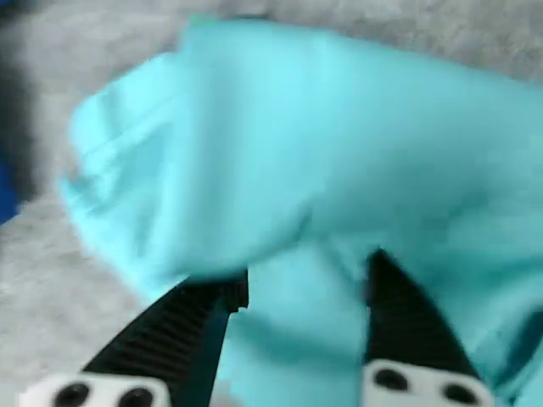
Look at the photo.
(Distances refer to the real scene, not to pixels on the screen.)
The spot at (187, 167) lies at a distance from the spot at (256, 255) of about 38 mm.
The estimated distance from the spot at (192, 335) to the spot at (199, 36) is 78 mm.
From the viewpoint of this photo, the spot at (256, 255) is 131 mm away.
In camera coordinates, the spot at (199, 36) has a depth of 106 mm.
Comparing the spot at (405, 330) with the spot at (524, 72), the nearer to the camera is the spot at (405, 330).
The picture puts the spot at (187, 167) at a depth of 118 mm.
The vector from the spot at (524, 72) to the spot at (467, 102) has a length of 23 mm.
